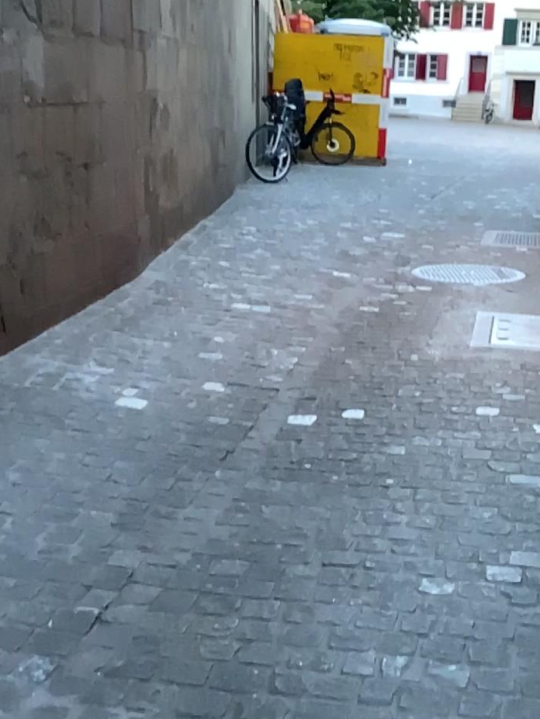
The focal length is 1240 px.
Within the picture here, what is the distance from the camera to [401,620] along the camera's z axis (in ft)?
9.46

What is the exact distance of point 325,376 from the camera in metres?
4.94

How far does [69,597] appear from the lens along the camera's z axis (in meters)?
2.99

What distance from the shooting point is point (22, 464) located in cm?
385

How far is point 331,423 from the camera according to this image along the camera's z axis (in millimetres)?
4359

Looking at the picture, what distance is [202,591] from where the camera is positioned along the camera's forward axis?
3.04 meters

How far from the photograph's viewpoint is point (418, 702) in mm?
2528

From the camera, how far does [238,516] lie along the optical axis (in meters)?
3.51
